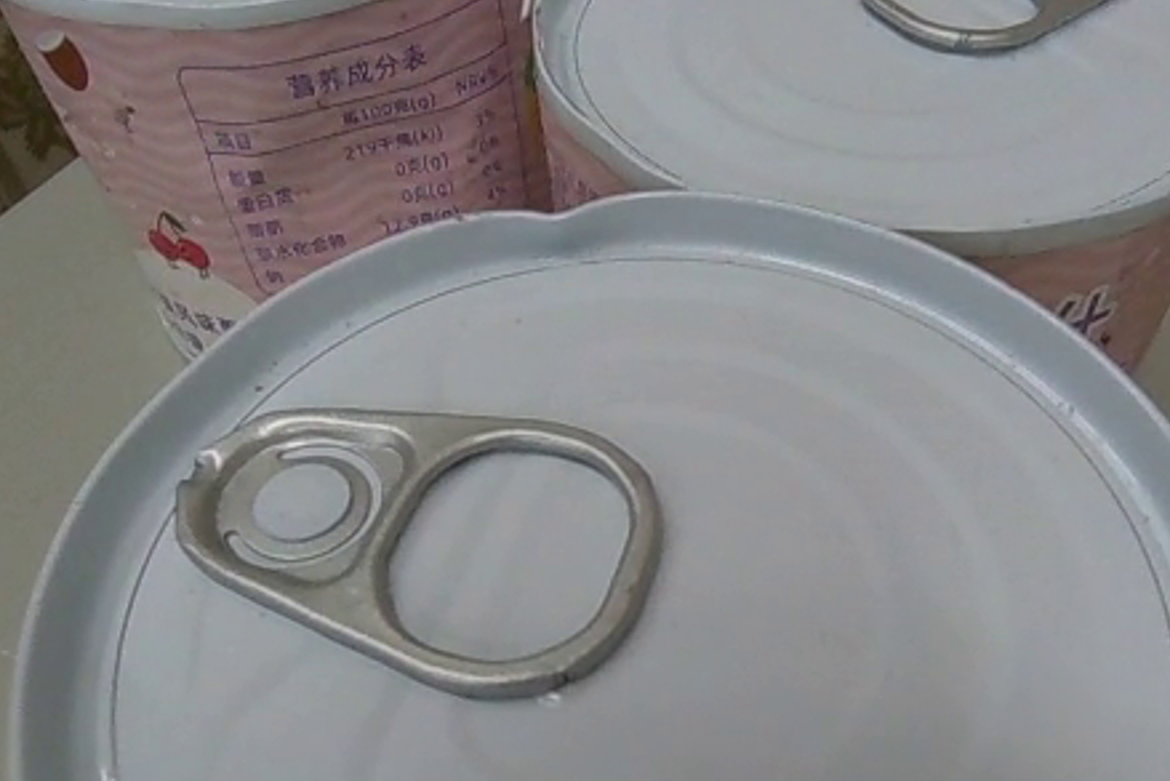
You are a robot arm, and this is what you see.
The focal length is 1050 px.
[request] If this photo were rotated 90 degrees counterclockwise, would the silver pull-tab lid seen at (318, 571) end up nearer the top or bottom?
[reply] bottom
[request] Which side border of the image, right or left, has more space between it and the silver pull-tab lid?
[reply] right
